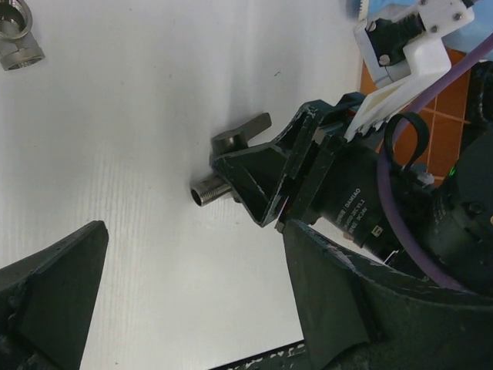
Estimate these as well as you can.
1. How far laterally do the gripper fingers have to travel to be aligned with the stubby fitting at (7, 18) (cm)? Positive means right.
-10.5
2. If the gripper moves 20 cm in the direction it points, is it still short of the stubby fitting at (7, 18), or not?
No.
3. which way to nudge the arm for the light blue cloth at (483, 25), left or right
right
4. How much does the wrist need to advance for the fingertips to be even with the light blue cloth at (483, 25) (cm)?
28.6
